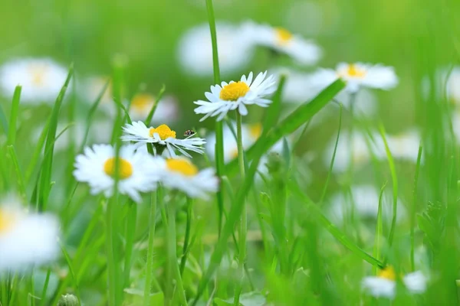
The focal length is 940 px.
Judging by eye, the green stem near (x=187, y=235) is 261 mm from the camera.
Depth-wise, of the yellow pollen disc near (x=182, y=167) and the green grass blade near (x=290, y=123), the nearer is the yellow pollen disc.
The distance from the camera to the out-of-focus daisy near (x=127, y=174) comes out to 228 mm.
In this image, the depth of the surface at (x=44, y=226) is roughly 202 mm.
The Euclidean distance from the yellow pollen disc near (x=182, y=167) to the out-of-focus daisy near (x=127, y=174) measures 14 mm.
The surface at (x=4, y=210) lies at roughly 206 mm from the camera.
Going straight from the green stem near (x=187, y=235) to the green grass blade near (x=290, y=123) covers 42 mm.
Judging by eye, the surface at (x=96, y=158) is 233 mm from the camera.
